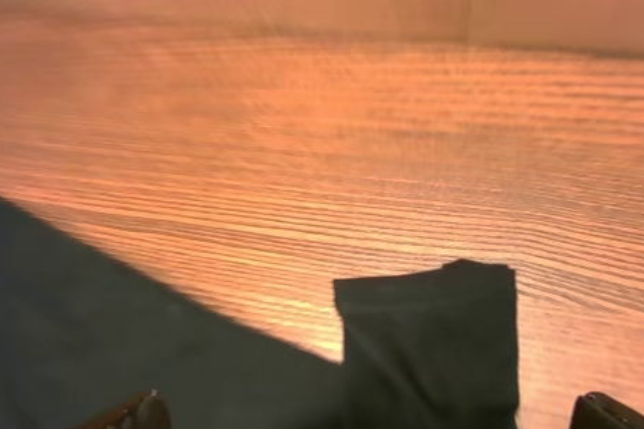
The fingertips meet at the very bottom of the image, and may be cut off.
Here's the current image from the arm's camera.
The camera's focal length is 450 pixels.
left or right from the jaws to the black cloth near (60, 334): left
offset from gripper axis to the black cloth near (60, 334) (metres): left: 0.190, down: 0.091
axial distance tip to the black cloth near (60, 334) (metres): 0.156
